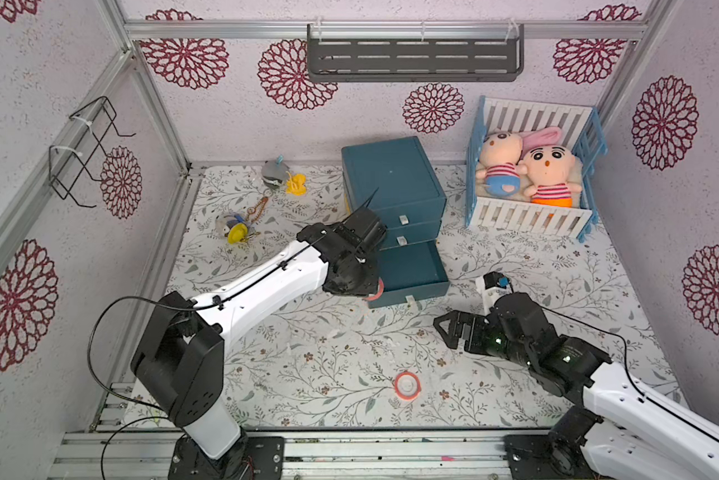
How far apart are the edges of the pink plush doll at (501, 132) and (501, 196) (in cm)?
16.9
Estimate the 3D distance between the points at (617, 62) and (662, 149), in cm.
25.7
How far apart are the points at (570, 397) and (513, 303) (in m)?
0.144
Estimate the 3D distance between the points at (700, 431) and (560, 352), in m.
0.169
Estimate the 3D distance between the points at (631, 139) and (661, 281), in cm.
35.6
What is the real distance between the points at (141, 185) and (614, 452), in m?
1.117
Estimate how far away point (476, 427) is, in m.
0.800
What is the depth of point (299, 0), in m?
0.915
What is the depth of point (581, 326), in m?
0.919
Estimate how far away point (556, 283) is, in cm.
98.9
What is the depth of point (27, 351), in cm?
70.2
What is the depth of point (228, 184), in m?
1.206
